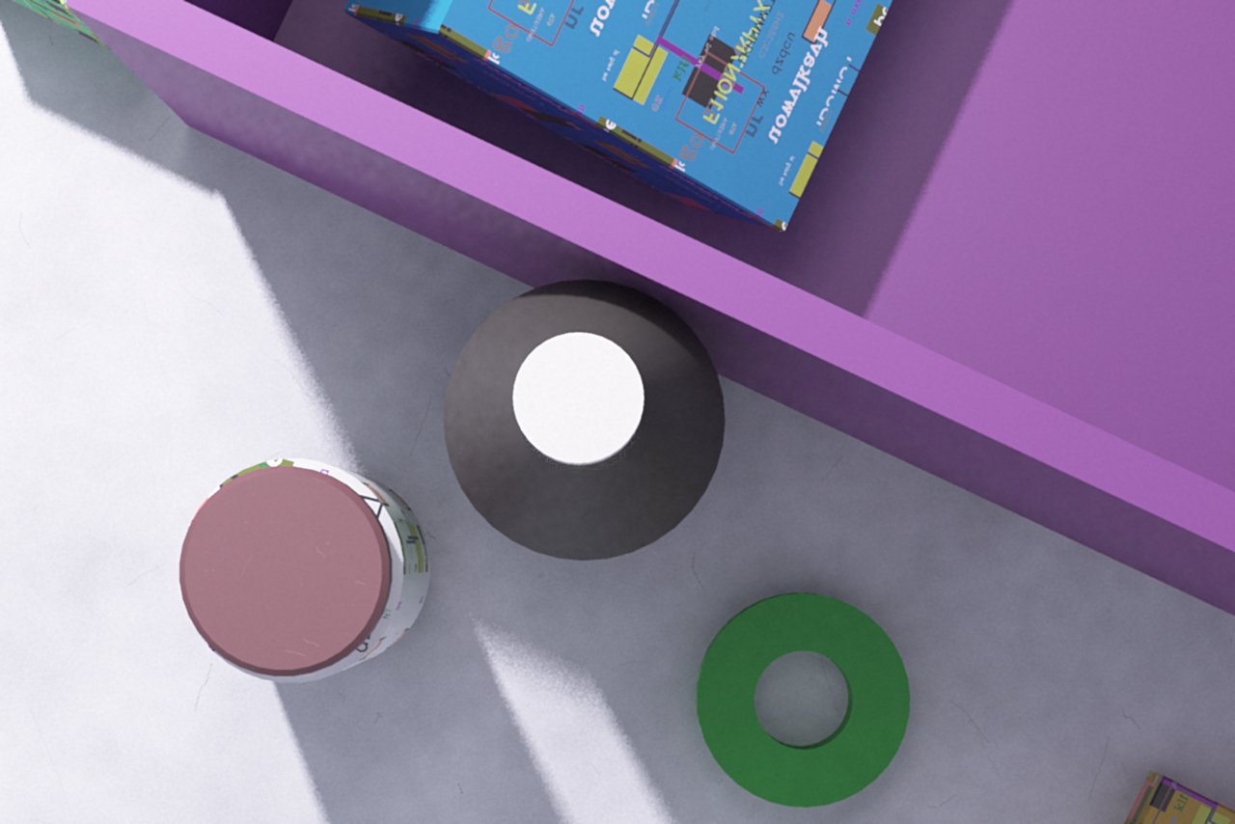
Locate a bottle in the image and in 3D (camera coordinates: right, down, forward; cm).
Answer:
(584, 420), at (-0.8, 0.2, 67.8)

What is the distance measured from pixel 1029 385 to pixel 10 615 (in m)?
0.35

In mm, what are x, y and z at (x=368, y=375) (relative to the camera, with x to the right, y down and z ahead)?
(-83, -12, 980)

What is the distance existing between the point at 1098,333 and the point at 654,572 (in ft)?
0.55

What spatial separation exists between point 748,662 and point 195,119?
9.83 inches

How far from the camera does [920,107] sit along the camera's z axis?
3.218ft

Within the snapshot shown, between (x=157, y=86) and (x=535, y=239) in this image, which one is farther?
(x=157, y=86)

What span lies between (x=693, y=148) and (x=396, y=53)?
0.13 metres

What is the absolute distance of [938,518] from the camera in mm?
978

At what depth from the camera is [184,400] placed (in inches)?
38.56

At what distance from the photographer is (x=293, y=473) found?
0.83 m

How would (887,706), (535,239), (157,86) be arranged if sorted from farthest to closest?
1. (887,706)
2. (157,86)
3. (535,239)

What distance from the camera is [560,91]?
875 mm

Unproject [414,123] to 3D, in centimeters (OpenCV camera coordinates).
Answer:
(-5.3, -7.5, 76.2)

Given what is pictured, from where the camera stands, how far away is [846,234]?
3.212 feet

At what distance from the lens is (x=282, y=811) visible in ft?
3.19

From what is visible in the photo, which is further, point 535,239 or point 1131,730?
point 1131,730

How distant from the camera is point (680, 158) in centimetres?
90.3
